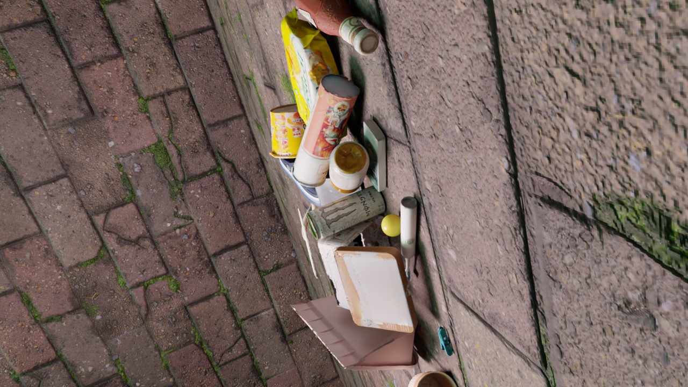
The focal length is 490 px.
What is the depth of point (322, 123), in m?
0.864
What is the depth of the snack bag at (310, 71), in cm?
96.1
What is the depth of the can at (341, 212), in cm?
95.1
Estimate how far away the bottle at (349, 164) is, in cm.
91.2
